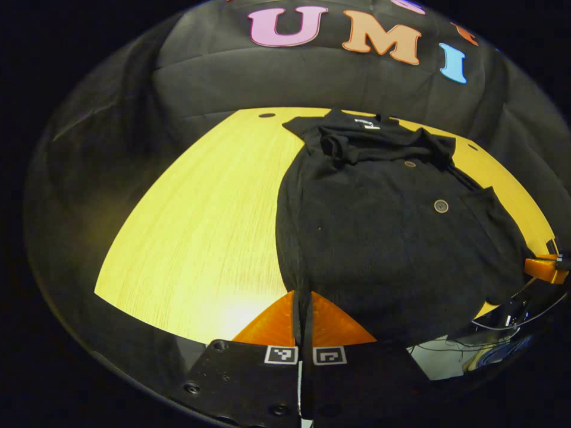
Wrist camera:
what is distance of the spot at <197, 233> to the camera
That's 0.193 m.
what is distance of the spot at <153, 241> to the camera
That's 0.186 m.
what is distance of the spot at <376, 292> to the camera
That's 0.131 m.
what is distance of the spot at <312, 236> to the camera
That's 0.180 m.
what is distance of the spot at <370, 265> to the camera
That's 0.150 m.
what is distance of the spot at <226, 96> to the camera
That's 0.571 m.
